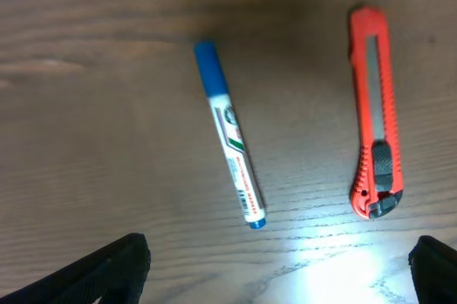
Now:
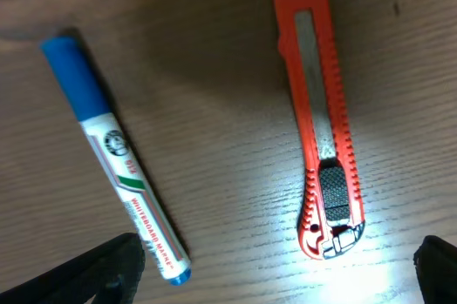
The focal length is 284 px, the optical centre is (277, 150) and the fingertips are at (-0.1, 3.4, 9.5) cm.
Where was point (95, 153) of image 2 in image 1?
[215, 121]
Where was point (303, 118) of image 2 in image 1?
[364, 107]
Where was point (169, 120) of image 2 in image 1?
[266, 103]
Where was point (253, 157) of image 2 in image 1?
[322, 135]
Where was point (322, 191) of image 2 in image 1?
[373, 162]
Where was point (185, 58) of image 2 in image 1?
[282, 62]
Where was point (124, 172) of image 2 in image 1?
[233, 136]
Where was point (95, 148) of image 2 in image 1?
[216, 117]
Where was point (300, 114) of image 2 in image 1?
[362, 104]
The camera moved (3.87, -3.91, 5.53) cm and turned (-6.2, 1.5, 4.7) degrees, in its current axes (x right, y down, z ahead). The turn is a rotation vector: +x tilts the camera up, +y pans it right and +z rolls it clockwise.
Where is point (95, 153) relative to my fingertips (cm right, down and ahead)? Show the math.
Same point in image 1: (215, 121)
Lens distortion: small
Corrected for the turn = (215, 121) rotated by (6.2, -1.5, -4.7) degrees = (203, 95)
Disparity in x = 203 - 95 = 108 px
Pixels from centre = 203 - 277 = -74 px
Depth = (focal length × move right - pixels from centre × move ahead) / disparity = (284 × 3.87 - (-74) × 5.53) / 108 = (1099.08 - (-409.22)) / 108 = 1508.3 / 108 = 14.0 cm
Right of the camera = (x - centre x) × depth / focal length = (95 - 277) × 14.0 / 284 = -9.0 cm
Down from the camera = (y - centre y) × depth / focal length = (153 - 150) × 14.0 / 284 = 0.1 cm
Offset = (right, down, depth) - fingertips = (-9.0, 0.1, 14.0) - (-0.1, 3.4, 9.5) = (-8.9, -3.3, 4.5) cm
Between the fingers? no
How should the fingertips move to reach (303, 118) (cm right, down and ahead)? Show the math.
Same point in image 1: (364, 107)
Lens distortion: small
Corrected for the turn = (364, 107) rotated by (6.2, -1.5, -4.7) degrees = (353, 69)
Disparity in x = 353 - 303 = 50 px
Pixels from centre = 353 - 277 = 76 px
Depth = (focal length × move right - pixels from centre × move ahead) / disparity = (284 × 3.87 - 76 × 5.53) / 50 = (1099.08 - 420.28) / 50 = 678.8 / 50 = 13.6 cm
Right of the camera = (x - centre x) × depth / focal length = (303 - 277) × 13.6 / 284 = 1.2 cm
Down from the camera = (y - centre y) × depth / focal length = (118 - 150) × 13.6 / 284 = -1.5 cm
Offset = (right, down, depth) - fingertips = (1.2, -1.5, 13.6) - (-0.1, 3.4, 9.5) = (1.3, -4.9, 4.1) cm
Between the fingers? no
